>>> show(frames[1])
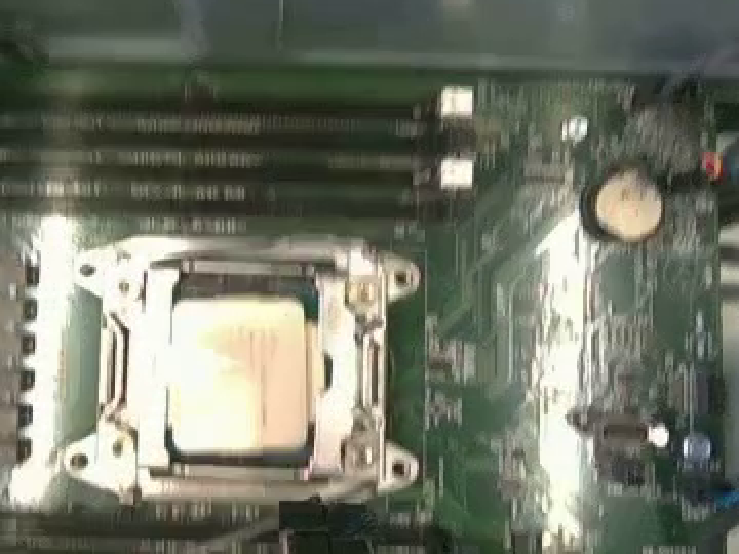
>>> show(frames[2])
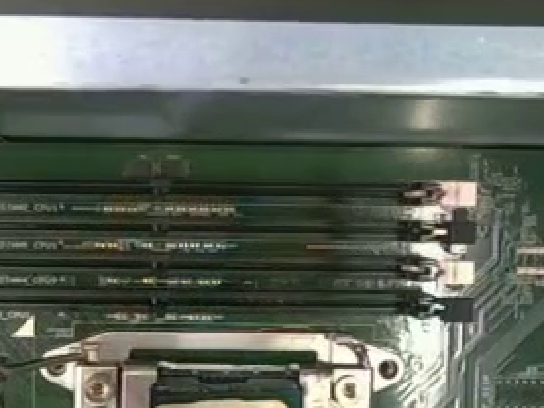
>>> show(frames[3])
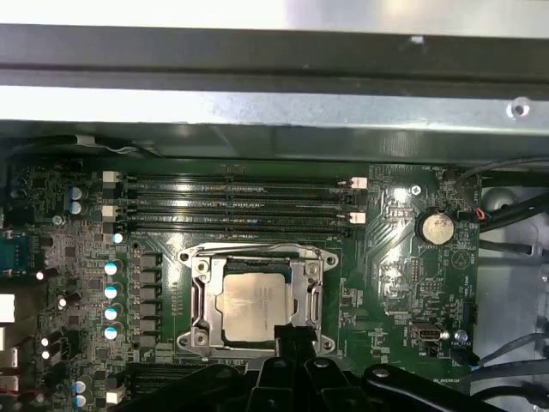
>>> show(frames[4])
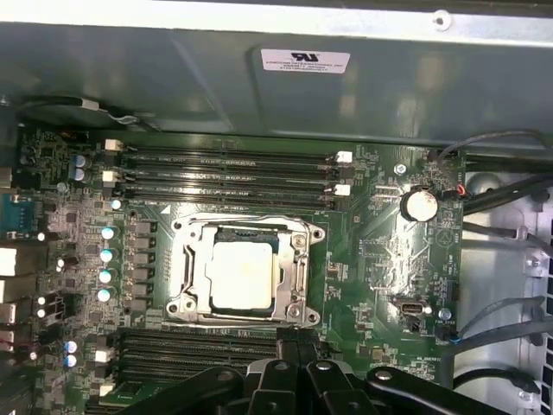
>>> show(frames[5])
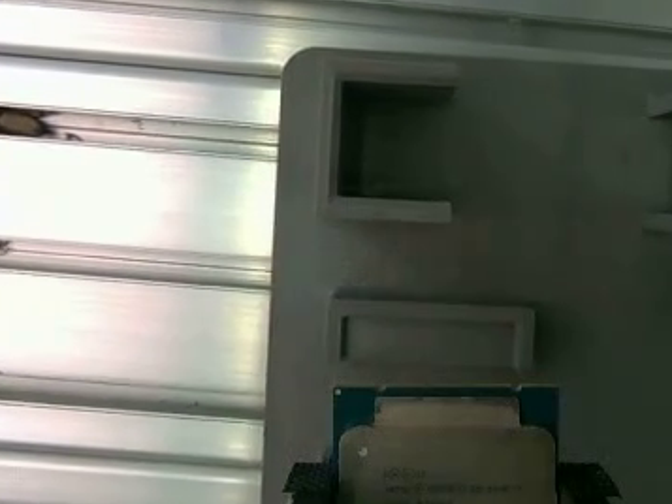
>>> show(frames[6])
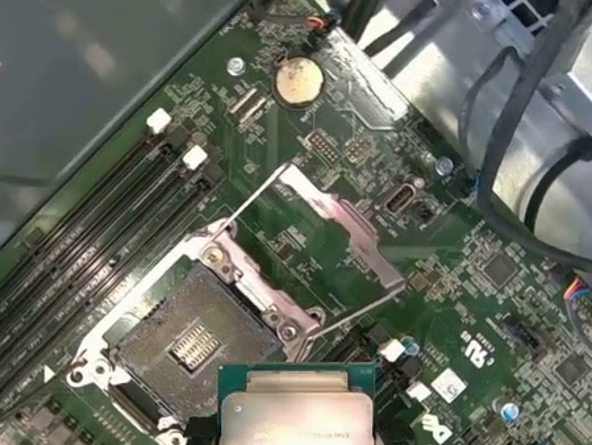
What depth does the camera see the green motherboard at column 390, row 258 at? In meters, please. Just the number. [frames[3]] 0.222
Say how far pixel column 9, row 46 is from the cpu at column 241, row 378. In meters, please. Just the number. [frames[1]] 0.117
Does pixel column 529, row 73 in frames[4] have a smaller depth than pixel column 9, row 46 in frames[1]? yes
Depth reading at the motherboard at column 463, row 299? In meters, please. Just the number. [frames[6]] 0.241
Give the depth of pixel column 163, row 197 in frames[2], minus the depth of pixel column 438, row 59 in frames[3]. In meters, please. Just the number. 0.152
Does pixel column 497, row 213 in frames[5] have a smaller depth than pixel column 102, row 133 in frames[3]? no
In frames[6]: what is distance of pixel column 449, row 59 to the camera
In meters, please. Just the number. 0.251
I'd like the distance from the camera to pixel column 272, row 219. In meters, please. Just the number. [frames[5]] 0.223
